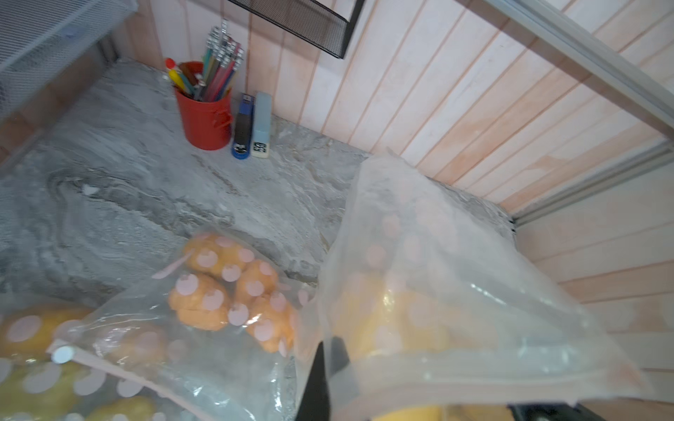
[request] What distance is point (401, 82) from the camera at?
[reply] 50.0 cm
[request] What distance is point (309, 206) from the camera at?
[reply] 51.0 cm
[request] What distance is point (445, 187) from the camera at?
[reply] 69.7 cm
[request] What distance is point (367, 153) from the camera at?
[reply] 64.0 cm
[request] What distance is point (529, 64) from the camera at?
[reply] 44.5 cm
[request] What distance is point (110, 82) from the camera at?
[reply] 47.2 cm
